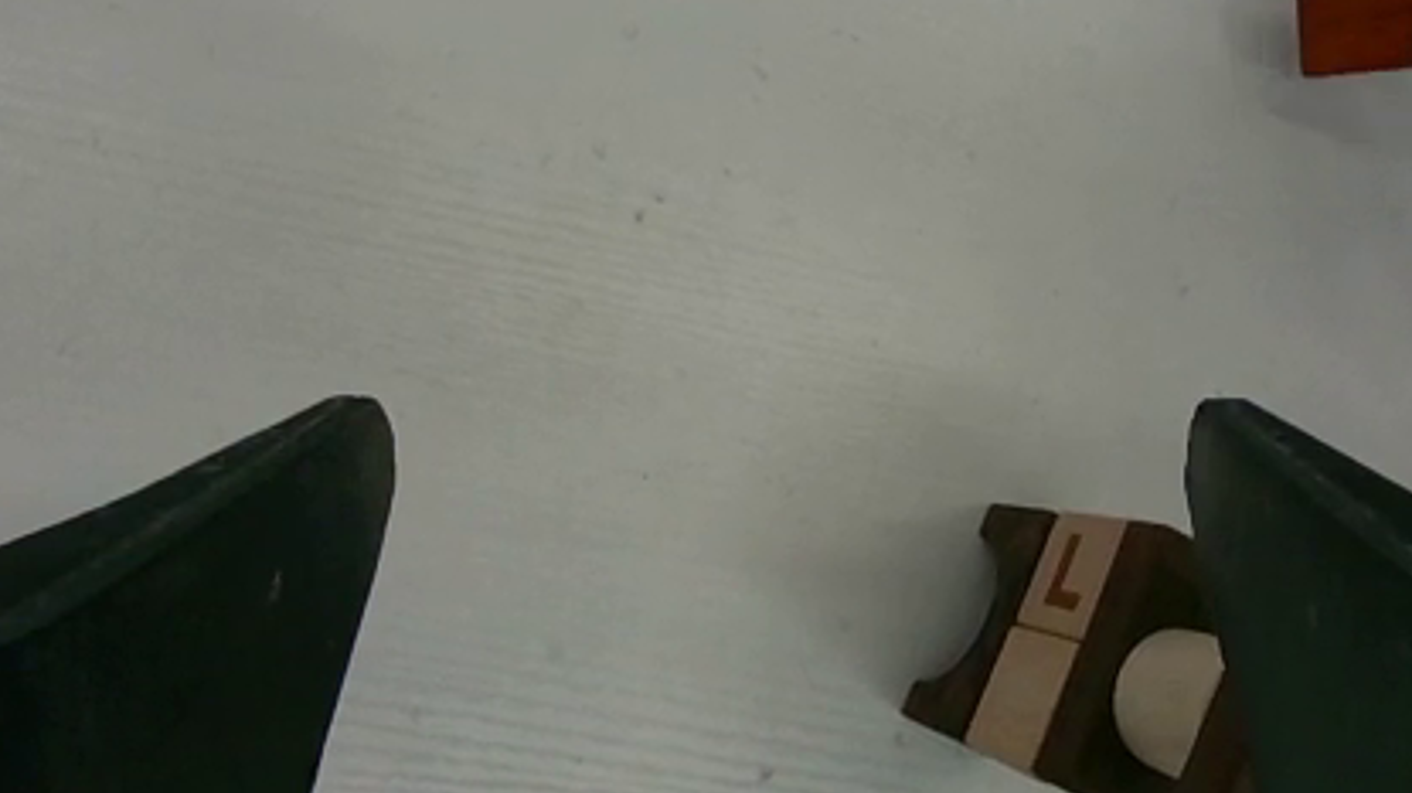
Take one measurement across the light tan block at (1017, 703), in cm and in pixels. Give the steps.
True size ≈ 3.0 cm
Endpoints: (997, 756), (1045, 633)
Apparent size = √((1045 - 997)² + (756 - 633)²) = 132 px
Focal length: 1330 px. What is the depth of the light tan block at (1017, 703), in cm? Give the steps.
Distance from the camera = focal length × true size / apparent size = 1330 × 3.0 / 132 = 30.2 cm
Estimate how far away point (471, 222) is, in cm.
30.6
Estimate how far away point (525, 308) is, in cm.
30.9
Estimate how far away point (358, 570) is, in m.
0.142
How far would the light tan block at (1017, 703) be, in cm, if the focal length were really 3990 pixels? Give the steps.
Distance from the camera = focal length × true size / apparent size = 3990 × 3.0 / 132 = 90.7 cm
